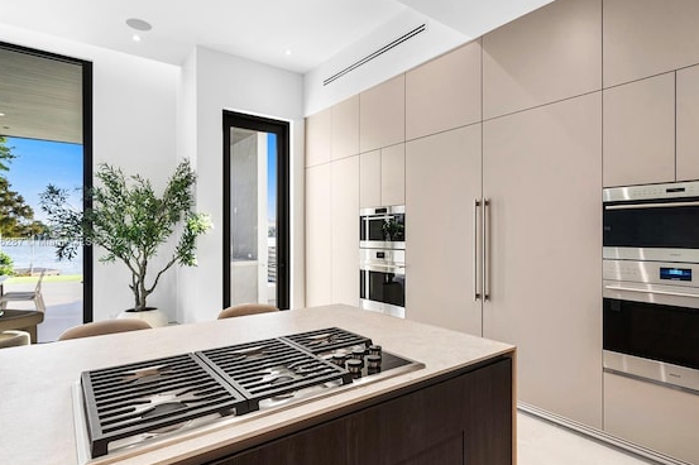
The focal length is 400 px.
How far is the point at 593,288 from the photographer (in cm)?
233

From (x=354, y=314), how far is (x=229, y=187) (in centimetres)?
318

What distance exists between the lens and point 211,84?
4455 millimetres

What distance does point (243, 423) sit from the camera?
0.84m

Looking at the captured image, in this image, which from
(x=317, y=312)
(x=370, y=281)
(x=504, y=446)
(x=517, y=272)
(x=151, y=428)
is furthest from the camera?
(x=370, y=281)

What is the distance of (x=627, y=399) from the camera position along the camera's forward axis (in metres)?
2.17

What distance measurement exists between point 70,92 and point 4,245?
176 cm

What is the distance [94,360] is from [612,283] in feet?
8.22

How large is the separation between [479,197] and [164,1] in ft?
10.3

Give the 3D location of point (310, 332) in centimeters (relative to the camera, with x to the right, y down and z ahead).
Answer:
(-15, 39, 155)

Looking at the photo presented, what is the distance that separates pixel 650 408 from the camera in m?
2.07

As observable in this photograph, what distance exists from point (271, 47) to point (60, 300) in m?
3.54

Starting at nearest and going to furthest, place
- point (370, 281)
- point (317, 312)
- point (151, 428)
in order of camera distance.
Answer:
1. point (151, 428)
2. point (317, 312)
3. point (370, 281)

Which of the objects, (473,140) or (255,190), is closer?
(473,140)

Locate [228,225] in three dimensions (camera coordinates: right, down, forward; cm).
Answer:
(-137, -8, 467)

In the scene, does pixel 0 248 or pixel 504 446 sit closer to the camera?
pixel 504 446

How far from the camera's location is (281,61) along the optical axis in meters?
4.71

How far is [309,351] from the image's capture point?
1.27 metres

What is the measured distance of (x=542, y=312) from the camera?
8.45 feet

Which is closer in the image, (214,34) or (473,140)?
(473,140)

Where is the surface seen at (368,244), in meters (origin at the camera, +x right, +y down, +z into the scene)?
(0.20, 0.12, 4.04)

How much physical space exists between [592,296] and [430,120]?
1854 millimetres

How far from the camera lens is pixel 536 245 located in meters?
2.61
